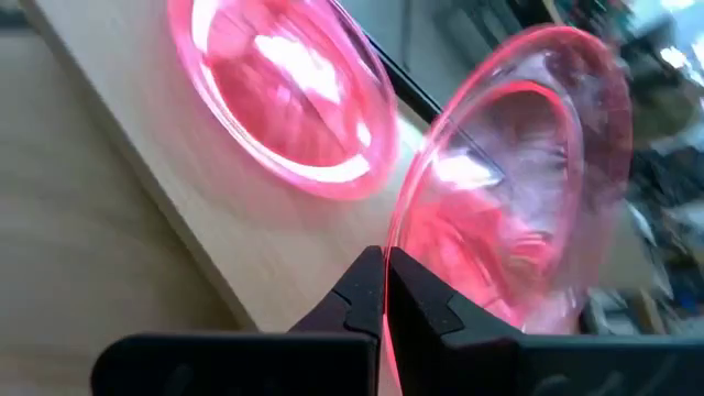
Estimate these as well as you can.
**If I'm looking through this camera, how far away is the surface at [151, 189]?**
14.9 centimeters

**Next, the distance between the surface at [78, 72] and the surface at [88, 320].**
10.3 centimeters

**i need the depth for the surface at [254, 129]**
18.8 centimeters

**From this vantage point, how far off is the surface at [88, 320]?**
15.2 centimeters

**Does the gap between the lens and the surface at [78, 72] exceed 6.1 centimeters?**
yes

**What distance separates the surface at [209, 129] from the camera?**
16.7 centimeters

**is the camera less than 40 centimeters away from the surface at [189, 145]**
yes

